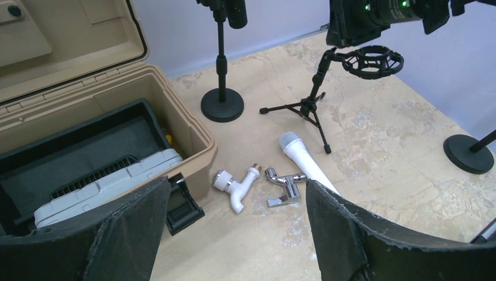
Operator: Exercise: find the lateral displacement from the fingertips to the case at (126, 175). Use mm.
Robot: left 172 millimetres
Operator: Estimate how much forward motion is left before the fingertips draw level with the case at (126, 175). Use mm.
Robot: 123 millimetres
